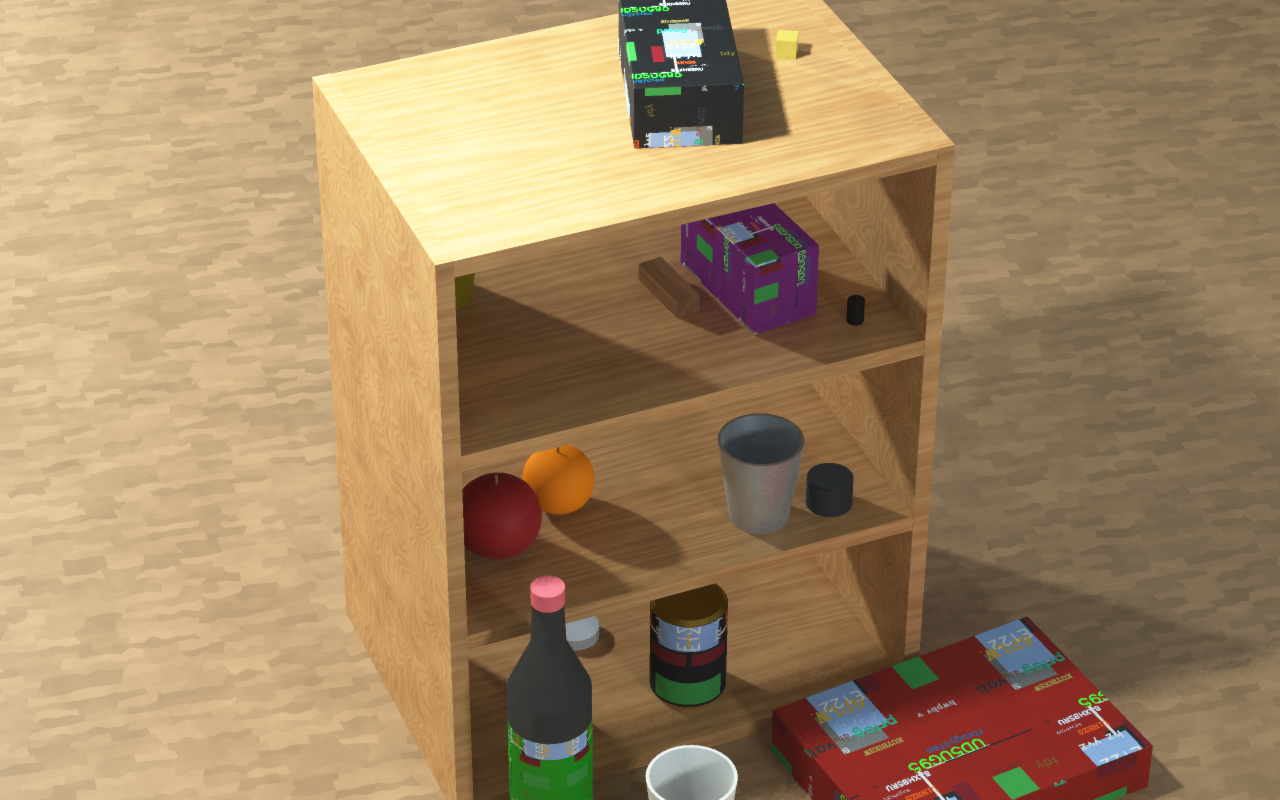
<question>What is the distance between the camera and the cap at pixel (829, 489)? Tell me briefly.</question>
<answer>314 cm.</answer>
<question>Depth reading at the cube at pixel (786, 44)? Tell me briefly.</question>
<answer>I'd estimate 302 cm.</answer>
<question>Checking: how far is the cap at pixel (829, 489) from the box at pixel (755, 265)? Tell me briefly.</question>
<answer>Estimated: 26 cm.</answer>
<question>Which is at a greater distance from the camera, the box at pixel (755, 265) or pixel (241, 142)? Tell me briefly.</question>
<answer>That would be pixel (241, 142).</answer>
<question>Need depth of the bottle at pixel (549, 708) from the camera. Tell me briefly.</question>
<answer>About 298 cm.</answer>
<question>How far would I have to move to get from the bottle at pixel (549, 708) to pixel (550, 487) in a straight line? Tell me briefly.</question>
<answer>~23 cm</answer>
